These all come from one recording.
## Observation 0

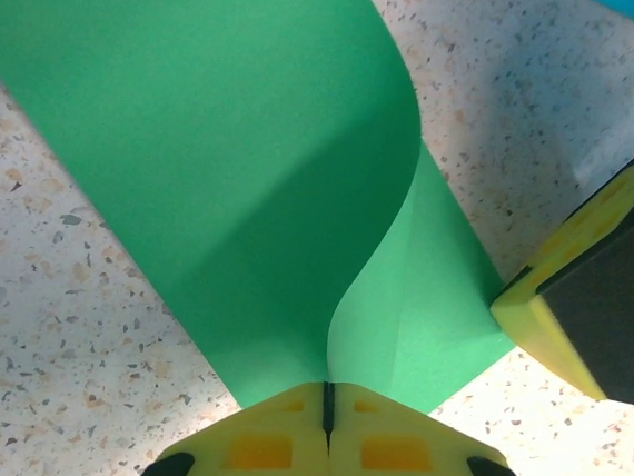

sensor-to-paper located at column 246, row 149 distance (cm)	13
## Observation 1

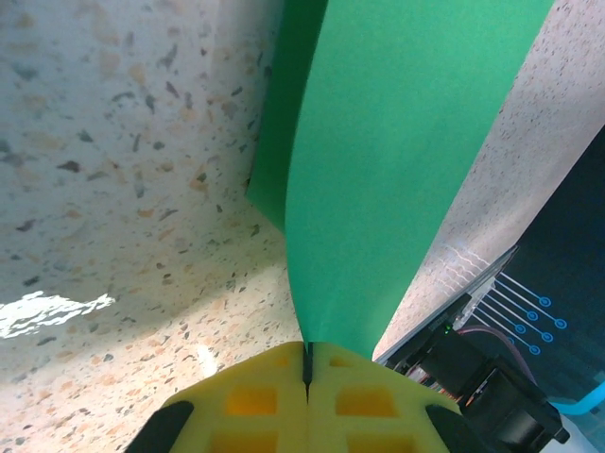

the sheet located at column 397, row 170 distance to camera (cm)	11
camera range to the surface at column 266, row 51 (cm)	6
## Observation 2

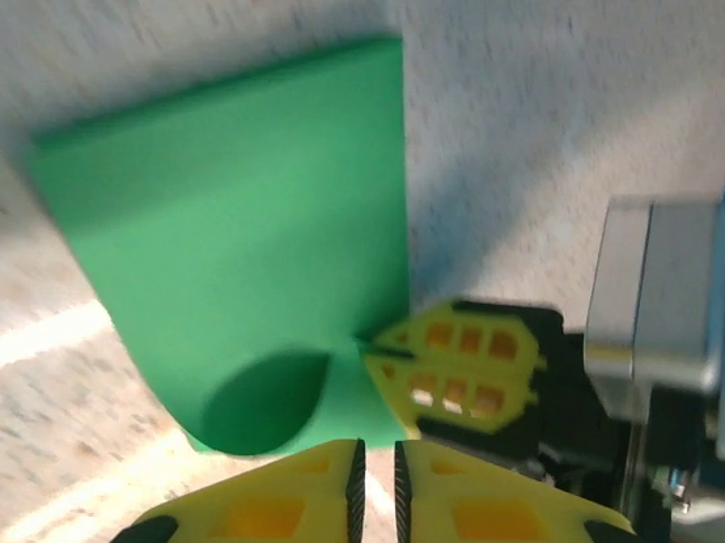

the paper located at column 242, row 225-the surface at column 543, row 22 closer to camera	paper located at column 242, row 225
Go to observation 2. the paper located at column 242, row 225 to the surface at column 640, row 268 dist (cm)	10
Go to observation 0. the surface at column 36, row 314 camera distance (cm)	12
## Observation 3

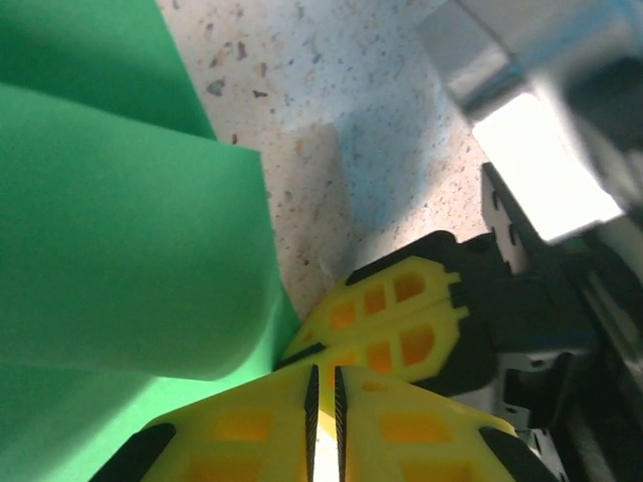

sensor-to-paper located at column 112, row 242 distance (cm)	7
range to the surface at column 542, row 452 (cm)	11
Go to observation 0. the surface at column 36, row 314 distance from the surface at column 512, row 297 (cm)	14
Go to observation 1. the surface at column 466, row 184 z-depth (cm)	20
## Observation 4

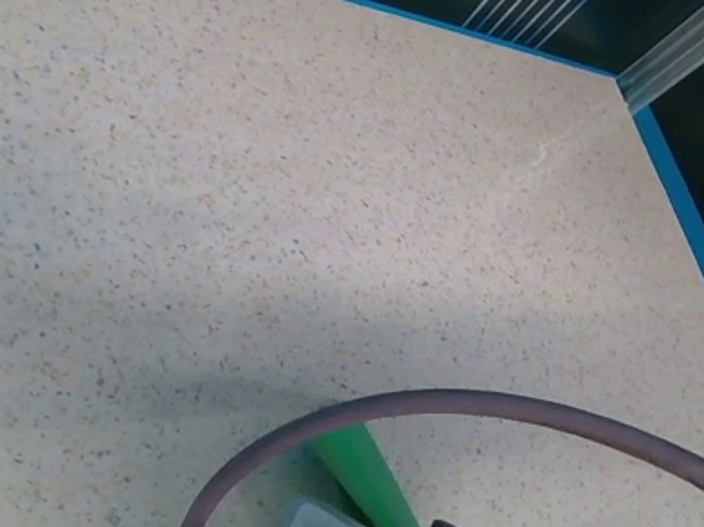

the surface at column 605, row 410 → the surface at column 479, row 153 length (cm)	25
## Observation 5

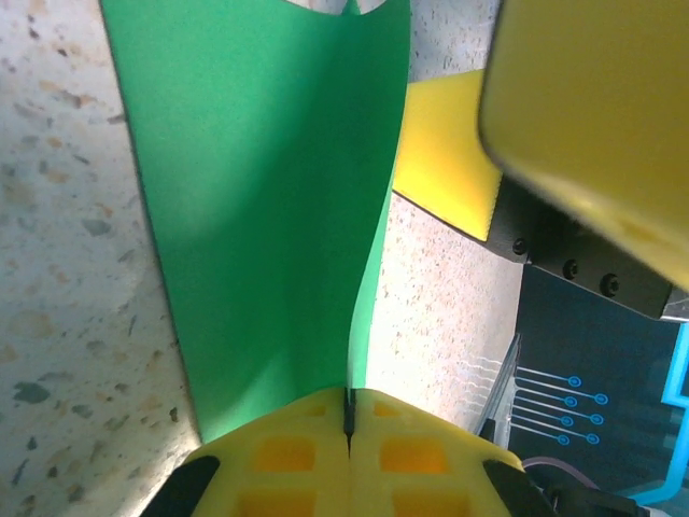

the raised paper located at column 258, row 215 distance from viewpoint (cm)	10
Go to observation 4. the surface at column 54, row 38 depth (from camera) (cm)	45
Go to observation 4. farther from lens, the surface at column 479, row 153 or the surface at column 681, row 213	surface at column 681, row 213
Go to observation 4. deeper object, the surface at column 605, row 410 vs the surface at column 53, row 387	surface at column 605, row 410
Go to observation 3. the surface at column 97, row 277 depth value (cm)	7
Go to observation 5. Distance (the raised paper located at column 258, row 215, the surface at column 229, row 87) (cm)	3
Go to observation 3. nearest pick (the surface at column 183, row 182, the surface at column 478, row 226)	surface at column 183, row 182
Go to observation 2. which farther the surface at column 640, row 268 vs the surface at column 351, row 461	surface at column 640, row 268
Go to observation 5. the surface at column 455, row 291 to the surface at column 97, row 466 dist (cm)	23
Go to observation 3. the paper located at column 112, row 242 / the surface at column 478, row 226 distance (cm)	25
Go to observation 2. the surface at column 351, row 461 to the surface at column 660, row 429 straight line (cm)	6
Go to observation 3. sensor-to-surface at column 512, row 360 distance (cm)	9
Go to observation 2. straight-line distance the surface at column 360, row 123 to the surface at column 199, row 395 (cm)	9
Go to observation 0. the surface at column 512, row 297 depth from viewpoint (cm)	13
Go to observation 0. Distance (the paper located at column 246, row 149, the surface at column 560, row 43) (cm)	12
